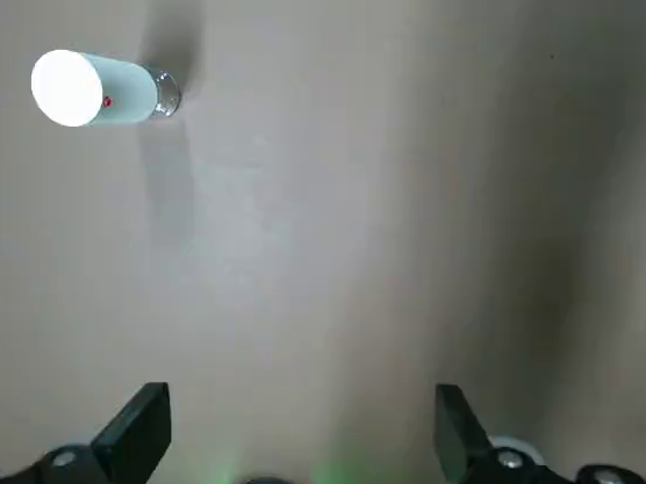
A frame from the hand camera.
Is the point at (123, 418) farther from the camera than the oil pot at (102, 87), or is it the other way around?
oil pot at (102, 87)
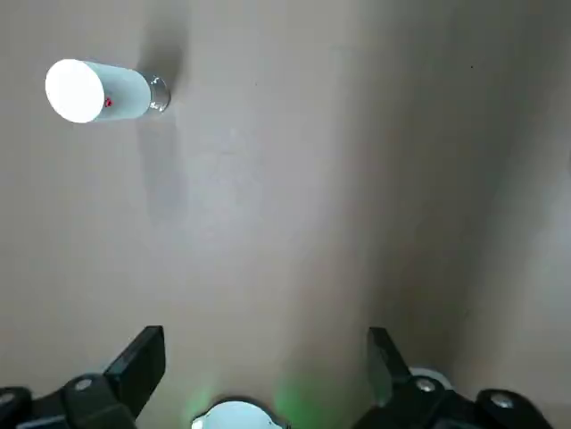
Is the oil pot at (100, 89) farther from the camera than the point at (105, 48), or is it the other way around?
point at (105, 48)
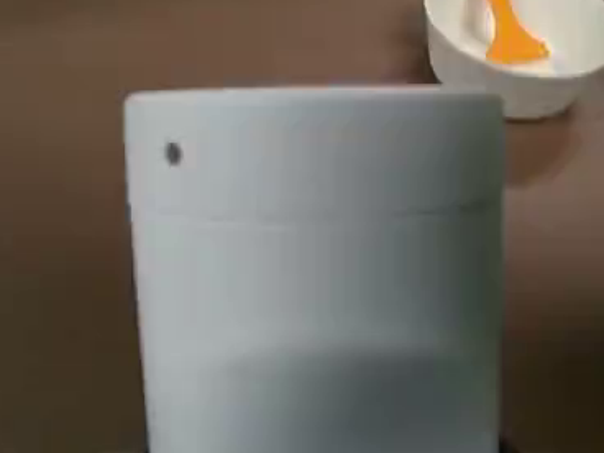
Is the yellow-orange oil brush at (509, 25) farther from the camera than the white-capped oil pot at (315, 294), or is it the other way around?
yellow-orange oil brush
